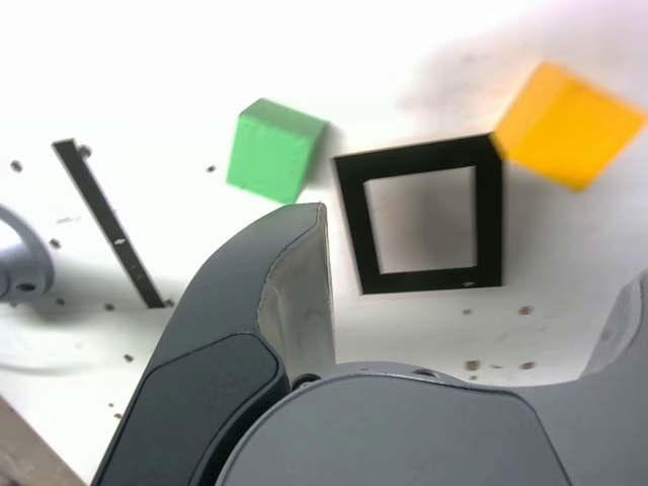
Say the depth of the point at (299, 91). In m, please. Estimated at 0.220 metres.
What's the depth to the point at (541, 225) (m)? It's about 0.236 metres away.
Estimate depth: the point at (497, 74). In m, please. 0.197 metres, roughly.
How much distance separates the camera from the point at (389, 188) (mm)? 241 millimetres or so.
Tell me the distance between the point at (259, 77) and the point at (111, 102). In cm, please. About 9.9 centimetres.
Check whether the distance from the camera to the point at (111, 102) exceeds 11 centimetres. yep
